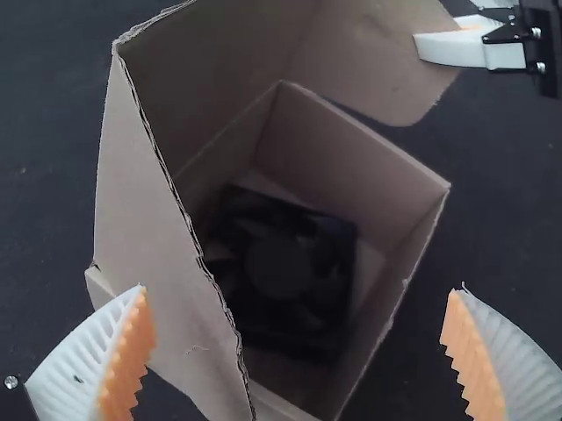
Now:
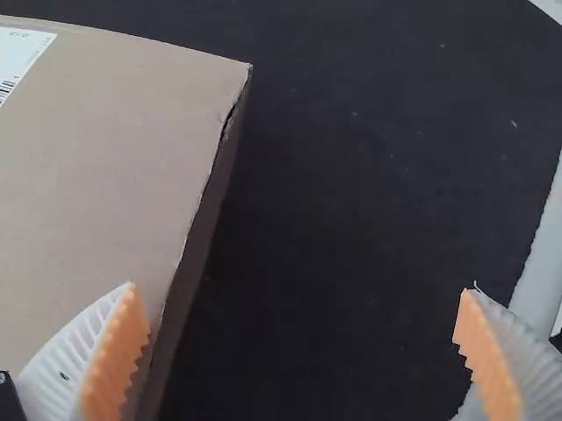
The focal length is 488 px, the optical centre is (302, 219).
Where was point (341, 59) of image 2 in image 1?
[509, 244]
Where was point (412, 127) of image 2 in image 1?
[539, 310]
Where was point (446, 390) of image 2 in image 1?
out of view
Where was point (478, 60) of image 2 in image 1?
out of view
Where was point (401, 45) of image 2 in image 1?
[548, 239]
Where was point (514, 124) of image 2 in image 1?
out of view
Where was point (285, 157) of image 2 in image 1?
hidden
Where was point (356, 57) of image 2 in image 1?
[519, 244]
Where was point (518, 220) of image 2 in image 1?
out of view
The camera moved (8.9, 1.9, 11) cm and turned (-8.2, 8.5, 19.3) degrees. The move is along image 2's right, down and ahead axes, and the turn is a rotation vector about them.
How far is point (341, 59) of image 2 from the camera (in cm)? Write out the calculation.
In image 1: (509, 244)
Lens distortion: too large to triangulate
Depth by eye ≈ 31.3 cm
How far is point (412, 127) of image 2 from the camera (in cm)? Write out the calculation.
In image 1: (539, 310)
Lens distortion: too large to triangulate
Depth by eye ≈ 29.4 cm
